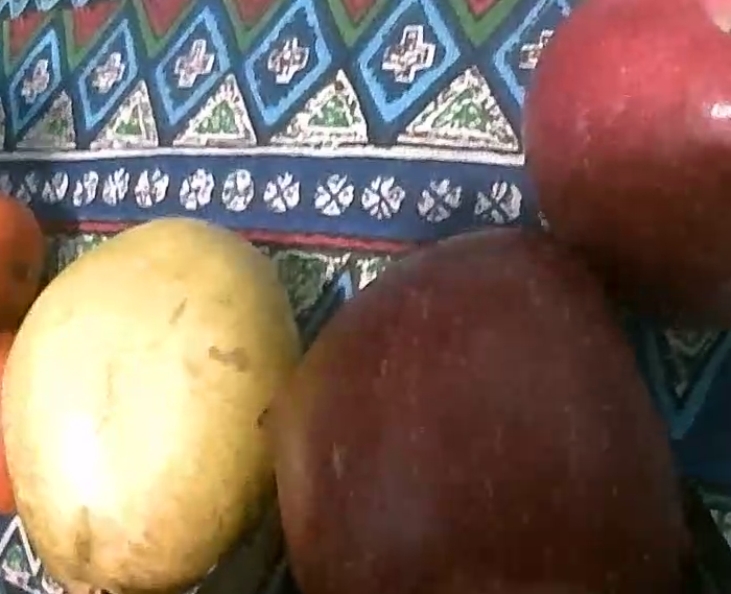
Between the point at 44,476 and the red apple @ 478,456, the one that comes first in depth is the red apple @ 478,456.
Comparing how far the point at 267,224 and the pear @ 144,404 are from the camera, the farther is the point at 267,224.
In this photo, of the point at 595,111 and the point at 258,292, the one closer to the camera is the point at 595,111.
